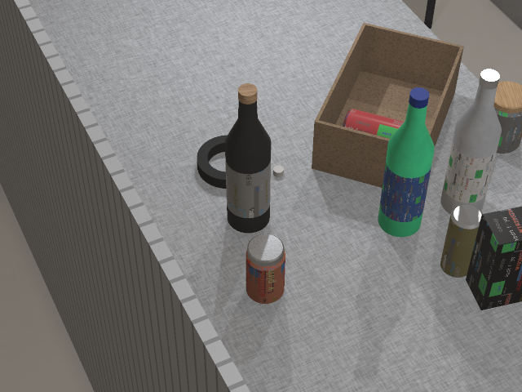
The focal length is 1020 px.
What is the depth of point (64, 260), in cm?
223.4
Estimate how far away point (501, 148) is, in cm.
191.2
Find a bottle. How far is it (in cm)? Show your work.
Location: (407, 171)
Edge pixels: (385, 158), (430, 165)
Size in the image = √((430 - 385)² + (165 - 158)²) = 46 px
Actual size ≈ 7.4 cm
Depth = focal length × actual size / size in the image = 1020 × 7.4 / 46 = 164.1 cm
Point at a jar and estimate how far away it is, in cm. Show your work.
Location: (265, 269)
Edge pixels: (245, 268), (285, 268)
Size in the image = 285 - 245 = 40 px
Actual size ≈ 6.3 cm
Depth = focal length × actual size / size in the image = 1020 × 6.3 / 40 = 160.7 cm
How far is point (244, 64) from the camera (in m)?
2.099
